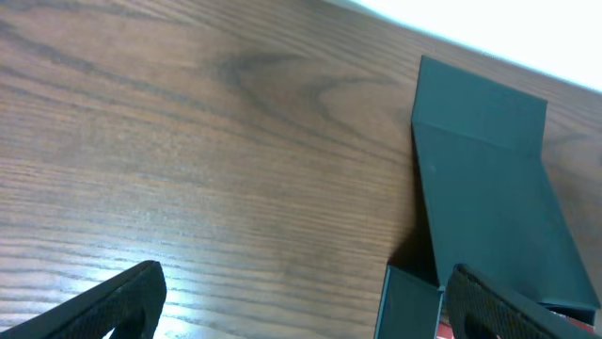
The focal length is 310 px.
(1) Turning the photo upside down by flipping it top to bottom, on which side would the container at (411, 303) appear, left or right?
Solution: right
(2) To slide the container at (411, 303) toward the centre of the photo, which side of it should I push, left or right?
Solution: right
